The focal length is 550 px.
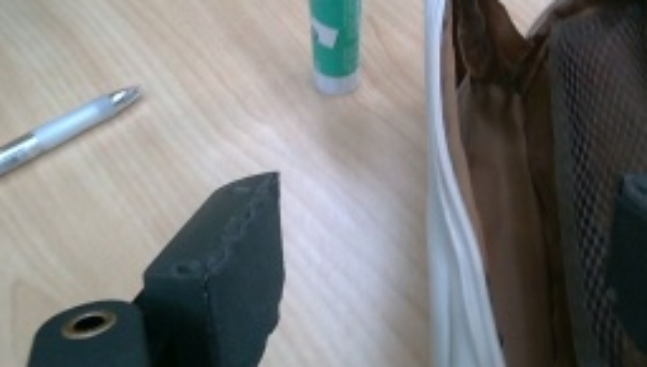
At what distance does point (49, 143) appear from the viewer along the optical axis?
284 millimetres

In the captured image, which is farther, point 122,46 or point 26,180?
point 122,46

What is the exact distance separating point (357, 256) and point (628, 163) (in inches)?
4.77

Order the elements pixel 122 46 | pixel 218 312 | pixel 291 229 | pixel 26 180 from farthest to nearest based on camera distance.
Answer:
pixel 122 46 → pixel 26 180 → pixel 291 229 → pixel 218 312

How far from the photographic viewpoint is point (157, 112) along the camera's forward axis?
0.30 meters

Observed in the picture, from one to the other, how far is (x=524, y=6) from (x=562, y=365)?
23.2 centimetres

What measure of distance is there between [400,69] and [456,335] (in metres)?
0.21

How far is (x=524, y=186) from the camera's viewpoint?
265 mm

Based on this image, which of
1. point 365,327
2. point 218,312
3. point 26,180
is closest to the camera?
point 218,312

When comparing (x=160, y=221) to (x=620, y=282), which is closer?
(x=620, y=282)

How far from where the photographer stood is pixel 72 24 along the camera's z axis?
0.34 metres

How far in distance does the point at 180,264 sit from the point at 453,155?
9.6 cm

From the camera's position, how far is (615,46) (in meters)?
0.20

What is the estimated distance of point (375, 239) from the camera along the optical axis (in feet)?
0.84

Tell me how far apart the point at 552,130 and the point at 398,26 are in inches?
5.03

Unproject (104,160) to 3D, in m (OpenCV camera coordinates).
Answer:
(-0.105, -0.011, 0.284)

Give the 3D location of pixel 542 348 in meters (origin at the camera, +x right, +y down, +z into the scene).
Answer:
(0.092, 0.069, 0.222)

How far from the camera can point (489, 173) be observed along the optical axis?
269mm

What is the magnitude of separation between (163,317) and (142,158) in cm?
22.5

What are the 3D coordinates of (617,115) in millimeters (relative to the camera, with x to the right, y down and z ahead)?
(112, -26, 195)

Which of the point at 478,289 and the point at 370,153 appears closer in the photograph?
the point at 478,289

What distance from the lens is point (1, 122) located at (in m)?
0.30

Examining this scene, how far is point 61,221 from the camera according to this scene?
26.7 cm
